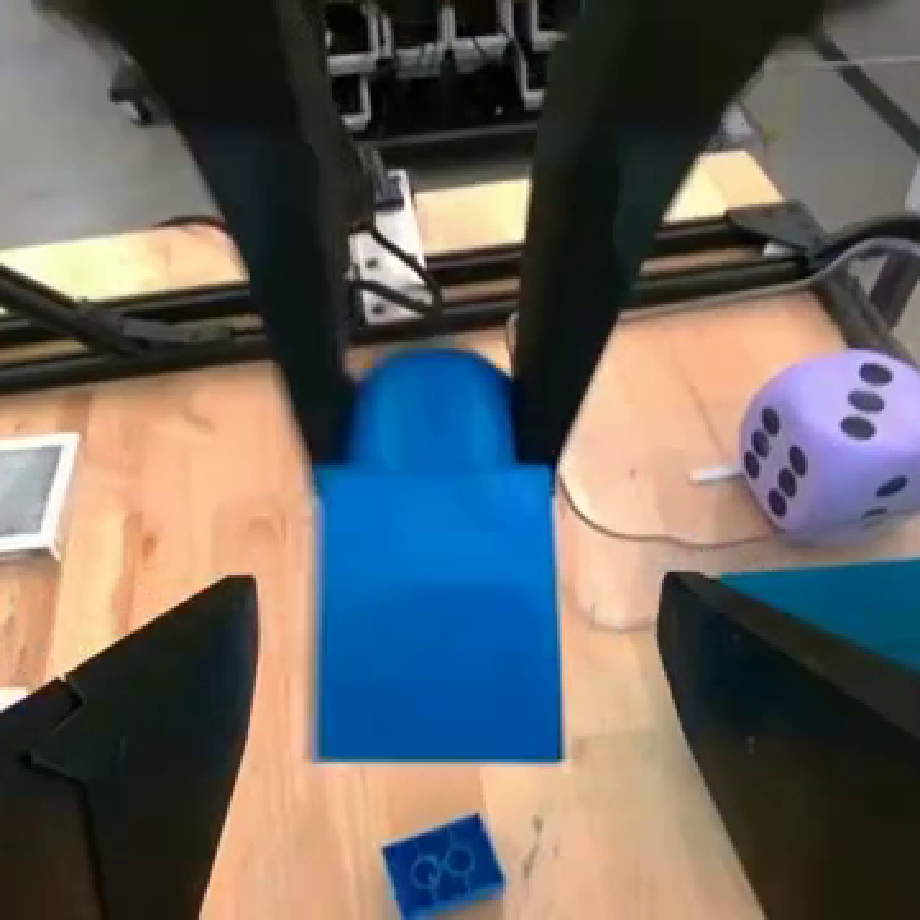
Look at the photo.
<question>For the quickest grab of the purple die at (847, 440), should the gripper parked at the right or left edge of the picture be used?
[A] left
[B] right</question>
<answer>[B] right</answer>
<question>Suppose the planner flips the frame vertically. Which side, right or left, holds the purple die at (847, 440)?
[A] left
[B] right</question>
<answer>[B] right</answer>
